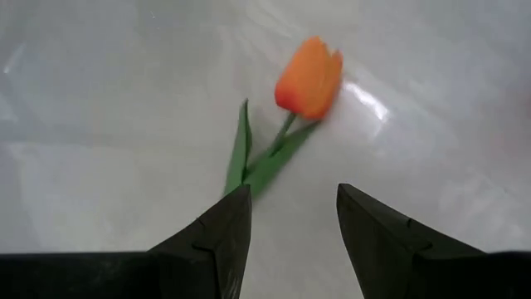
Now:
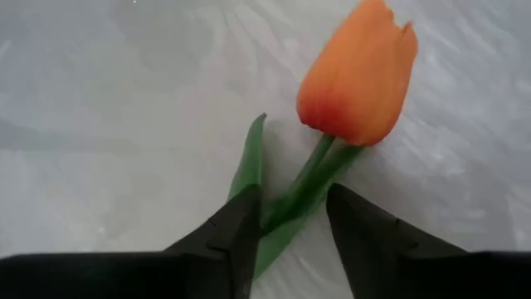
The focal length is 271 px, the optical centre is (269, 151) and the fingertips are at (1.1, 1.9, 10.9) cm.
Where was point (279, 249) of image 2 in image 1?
[262, 183]
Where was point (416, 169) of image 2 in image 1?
[348, 134]
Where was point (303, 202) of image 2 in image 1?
[278, 149]
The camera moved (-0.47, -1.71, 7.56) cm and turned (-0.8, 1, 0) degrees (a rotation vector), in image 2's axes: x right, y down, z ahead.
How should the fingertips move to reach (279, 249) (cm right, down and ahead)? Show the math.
In image 1: (262, 183)
Lens distortion: small
Without the rotation = (262, 183) rotated by (0.8, -1, 0) degrees = (257, 179)
Parallax in y = 179 − 249 = -70 px
Pixels from centre = 179 − 151 = 28 px
Depth = (focal length × move down − pixels from centre × move ahead) / parallax = (271 × (-1.71) − 28 × 7.56) / (-70) = (-463.41 − 211.68) / (-70) = -675.09 / (-70) = 9.6 cm
Right of the camera = (x − centre x) × depth / focal length = (279 − 269) × 9.6 / 271 = 0.4 cm
Down from the camera = (y − centre y) × depth / focal length = (249 − 151) × 9.6 / 271 = 3.5 cm
Offset = (right, down, depth) − fingertips = (0.4, 3.5, 9.6) − (1.1, 1.9, 10.9) = (-0.7, 1.6, -1.3) cm
Between the fingers? maybe
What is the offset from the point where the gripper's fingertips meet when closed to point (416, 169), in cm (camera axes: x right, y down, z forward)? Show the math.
In image 1: (348, 134)
Lens distortion: small
Without the rotation = (348, 134) rotated by (0.8, -1, 0) degrees = (343, 130)
Parallax in x = 343 − 416 = -73 px
Pixels from centre = 343 − 269 = 74 px
Depth = (focal length × move right − pixels from centre × move ahead) / parallax = (271 × (-0.47) − 74 × 7.56) / (-73) = (-127.37 − 559.44) / (-73) = -686.81 / (-73) = 9.4 cm
Right of the camera = (x − centre x) × depth / focal length = (416 − 269) × 9.4 / 271 = 5.1 cm
Down from the camera = (y − centre y) × depth / focal length = (169 − 151) × 9.4 / 271 = 0.6 cm
Offset = (right, down, depth) − fingertips = (5.1, 0.6, 9.4) − (1.1, 1.9, 10.9) = (4.0, -1.3, -1.5) cm
Between the fingers? maybe
